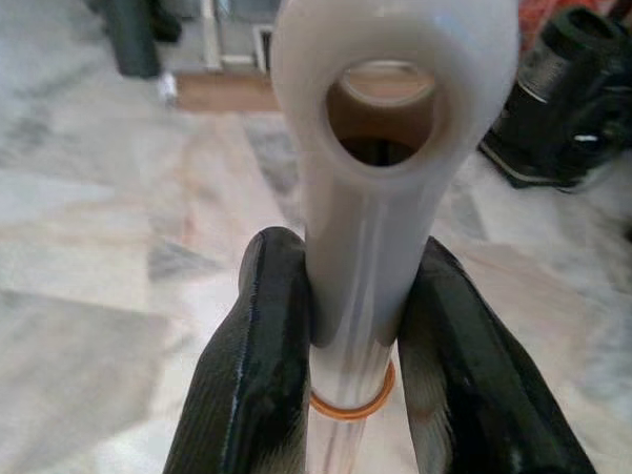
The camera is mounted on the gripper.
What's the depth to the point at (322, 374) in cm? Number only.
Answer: 9.7
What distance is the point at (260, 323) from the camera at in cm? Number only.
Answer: 6.6
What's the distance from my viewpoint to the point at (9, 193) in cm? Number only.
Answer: 97.5
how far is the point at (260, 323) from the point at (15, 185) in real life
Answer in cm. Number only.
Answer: 115.9
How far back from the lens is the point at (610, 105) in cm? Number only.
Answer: 99.9
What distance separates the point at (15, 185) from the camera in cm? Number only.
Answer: 99.1
